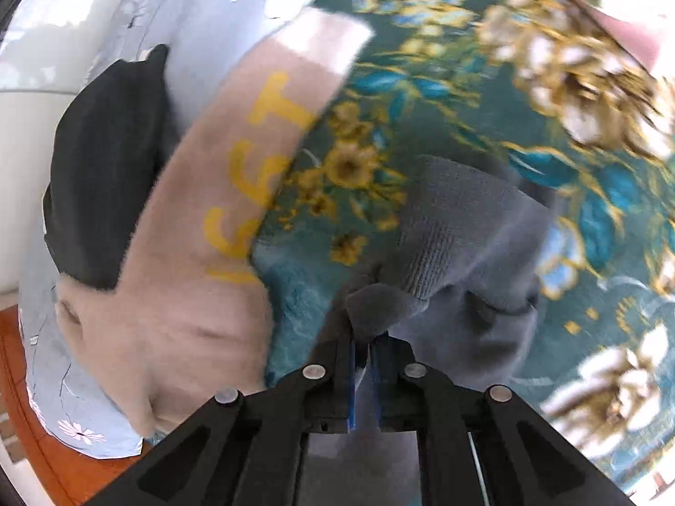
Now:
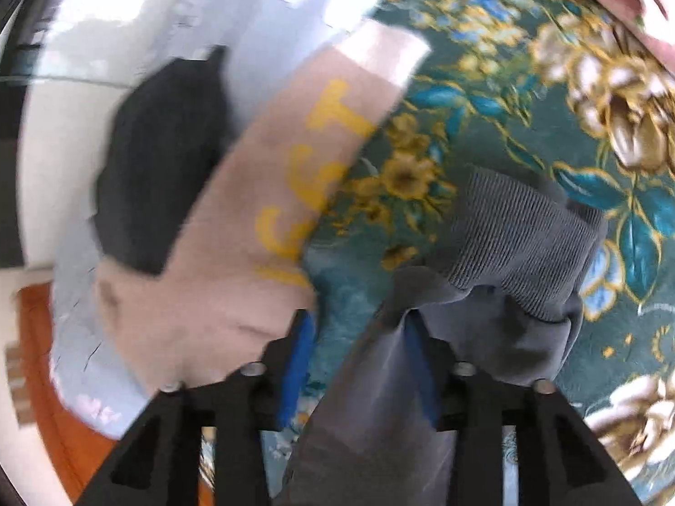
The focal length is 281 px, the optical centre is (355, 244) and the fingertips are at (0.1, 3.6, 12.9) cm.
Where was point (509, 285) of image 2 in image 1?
[470, 280]
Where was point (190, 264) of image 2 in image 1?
[143, 272]
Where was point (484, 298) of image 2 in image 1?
[442, 296]
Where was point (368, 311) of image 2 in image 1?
[321, 304]
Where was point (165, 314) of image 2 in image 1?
[126, 327]
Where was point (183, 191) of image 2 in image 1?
[131, 198]
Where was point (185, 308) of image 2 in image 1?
[144, 319]
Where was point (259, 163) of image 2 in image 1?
[203, 163]
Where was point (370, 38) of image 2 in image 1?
[311, 27]
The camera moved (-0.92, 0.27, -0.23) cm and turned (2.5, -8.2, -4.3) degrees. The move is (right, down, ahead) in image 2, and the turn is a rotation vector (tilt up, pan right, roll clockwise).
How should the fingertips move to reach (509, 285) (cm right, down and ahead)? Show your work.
Match in image 1: (470, 280)
Lens distortion: too large to triangulate
Depth ≈ 12.0 cm
Right of the camera ≈ 7.4 cm
Down from the camera ≈ 1.9 cm
From the fingertips = (right, down, depth) − fingertips = (7.4, 1.9, 12.0) − (0.1, 3.6, 12.9) = (7.3, -1.7, -0.9) cm
Between the fingers? no
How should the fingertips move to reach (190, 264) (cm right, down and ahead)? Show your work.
Match in image 1: (143, 272)
Lens distortion: too large to triangulate
Depth ≈ 19.4 cm
Right of the camera ≈ -13.0 cm
Down from the camera ≈ 1.5 cm
From the fingertips = (right, down, depth) − fingertips = (-13.0, 1.5, 19.4) − (0.1, 3.6, 12.9) = (-13.1, -2.1, 6.5) cm
Between the fingers? no
